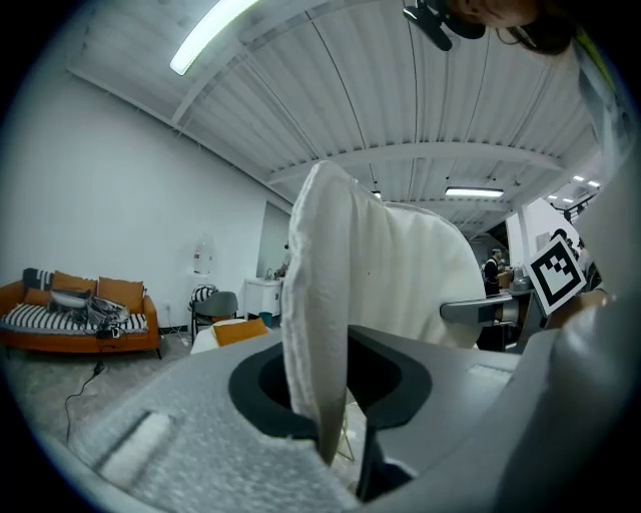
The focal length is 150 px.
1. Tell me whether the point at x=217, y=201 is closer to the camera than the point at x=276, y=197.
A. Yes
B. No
A.
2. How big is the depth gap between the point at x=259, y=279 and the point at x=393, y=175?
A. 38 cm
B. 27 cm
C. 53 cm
A.
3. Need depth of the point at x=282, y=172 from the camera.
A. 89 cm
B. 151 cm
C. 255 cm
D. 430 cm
C.
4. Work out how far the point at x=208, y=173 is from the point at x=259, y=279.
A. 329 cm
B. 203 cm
B.
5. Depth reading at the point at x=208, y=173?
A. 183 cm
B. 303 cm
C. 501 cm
A.
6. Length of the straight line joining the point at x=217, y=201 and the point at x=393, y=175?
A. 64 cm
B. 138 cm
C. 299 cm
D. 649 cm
C.
